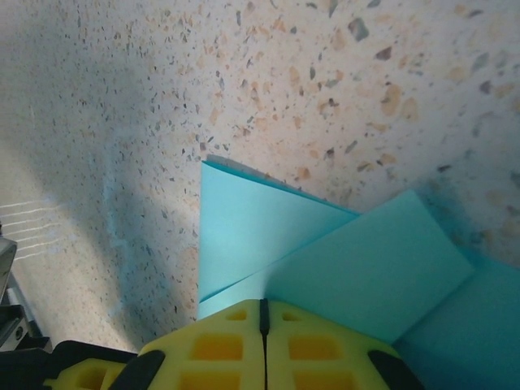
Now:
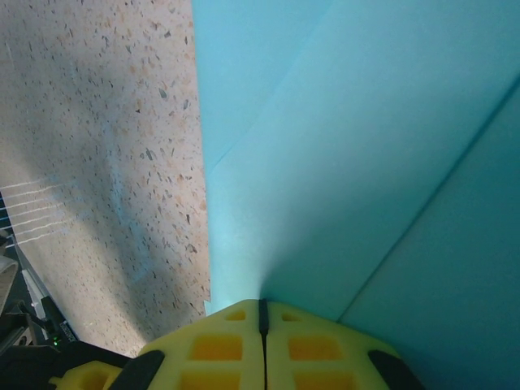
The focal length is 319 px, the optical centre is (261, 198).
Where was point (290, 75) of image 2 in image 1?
[254, 249]
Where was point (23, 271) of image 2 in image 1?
[9, 290]
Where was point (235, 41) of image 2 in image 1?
[219, 210]
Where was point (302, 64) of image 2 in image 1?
[262, 246]
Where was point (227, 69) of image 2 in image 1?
[213, 224]
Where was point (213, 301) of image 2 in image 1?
hidden
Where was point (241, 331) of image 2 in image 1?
on the gripper
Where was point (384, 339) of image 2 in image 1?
on the gripper
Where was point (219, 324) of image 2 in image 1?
on the gripper
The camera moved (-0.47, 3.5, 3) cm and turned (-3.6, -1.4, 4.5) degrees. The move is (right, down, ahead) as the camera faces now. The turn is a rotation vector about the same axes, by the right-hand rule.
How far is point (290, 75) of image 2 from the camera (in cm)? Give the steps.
In image 1: (254, 249)
Lens distortion: small
With the camera's turn undone = (254, 249) rotated by (3.6, 1.4, -4.5) degrees = (265, 229)
Shift in y = 229 − 75 = 154 px
Pixels from centre = 229 − 198 = 31 px
Depth = (focal length × move down − pixels from centre × move ahead) / shift = (319 × 3.5 − 31 × 3) / 154 = (1116.5 − 93) / 154 = 1023.5 / 154 = 6.6 cm
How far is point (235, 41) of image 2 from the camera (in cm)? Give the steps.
In image 1: (219, 210)
Lens distortion: small
With the camera's turn undone = (219, 210) rotated by (3.6, 1.4, -4.5) degrees = (227, 193)
Shift in y = 193 − 41 = 152 px
Pixels from centre = 193 − 198 = -5 px
Depth = (focal length × move down − pixels from centre × move ahead) / shift = (319 × 3.5 − (-5) × 3) / 152 = (1116.5 − (-15)) / 152 = 1131.5 / 152 = 7.4 cm
